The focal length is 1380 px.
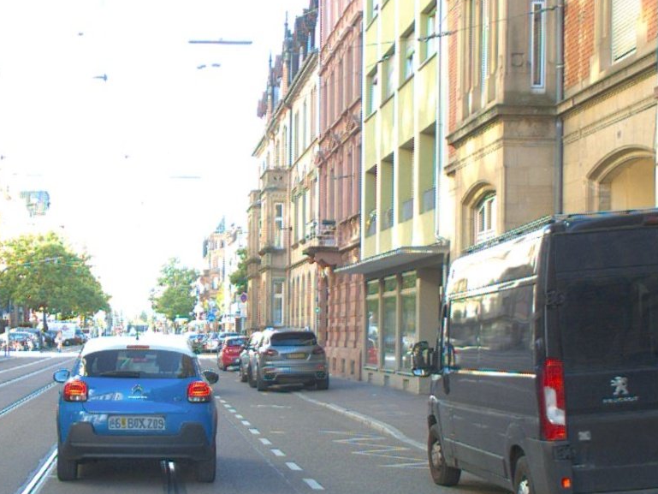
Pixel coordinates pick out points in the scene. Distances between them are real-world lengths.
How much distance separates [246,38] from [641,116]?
1721cm

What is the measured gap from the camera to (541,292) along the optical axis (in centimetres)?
1096

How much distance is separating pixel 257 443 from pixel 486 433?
7.29 metres

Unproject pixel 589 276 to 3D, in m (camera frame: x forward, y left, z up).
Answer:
(10.78, -1.97, -0.22)

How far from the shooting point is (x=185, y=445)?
13.7 metres

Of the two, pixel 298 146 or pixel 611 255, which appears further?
pixel 298 146

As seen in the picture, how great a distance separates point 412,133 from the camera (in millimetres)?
36706

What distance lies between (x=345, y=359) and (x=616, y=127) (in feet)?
91.6

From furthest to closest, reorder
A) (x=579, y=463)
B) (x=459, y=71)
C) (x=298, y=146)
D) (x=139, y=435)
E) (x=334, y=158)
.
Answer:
(x=298, y=146)
(x=334, y=158)
(x=459, y=71)
(x=139, y=435)
(x=579, y=463)

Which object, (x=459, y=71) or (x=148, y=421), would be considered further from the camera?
(x=459, y=71)

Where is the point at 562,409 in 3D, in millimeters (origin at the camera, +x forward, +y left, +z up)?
(10705, -1764, -1182)

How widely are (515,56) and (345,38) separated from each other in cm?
2580

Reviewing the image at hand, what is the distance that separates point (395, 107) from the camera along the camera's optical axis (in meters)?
39.0

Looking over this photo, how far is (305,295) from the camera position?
63.0 m

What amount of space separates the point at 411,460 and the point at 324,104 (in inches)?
1534

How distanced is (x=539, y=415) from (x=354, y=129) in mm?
35774

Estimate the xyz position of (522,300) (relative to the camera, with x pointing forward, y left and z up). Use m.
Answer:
(11.84, -1.61, -0.43)

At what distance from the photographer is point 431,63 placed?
113 feet

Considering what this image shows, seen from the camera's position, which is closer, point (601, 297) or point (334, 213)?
point (601, 297)

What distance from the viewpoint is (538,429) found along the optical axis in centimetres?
1102

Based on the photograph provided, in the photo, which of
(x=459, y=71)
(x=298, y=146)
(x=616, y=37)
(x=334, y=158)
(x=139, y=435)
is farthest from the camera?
(x=298, y=146)

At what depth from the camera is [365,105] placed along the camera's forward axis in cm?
4473

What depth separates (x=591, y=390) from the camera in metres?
10.7
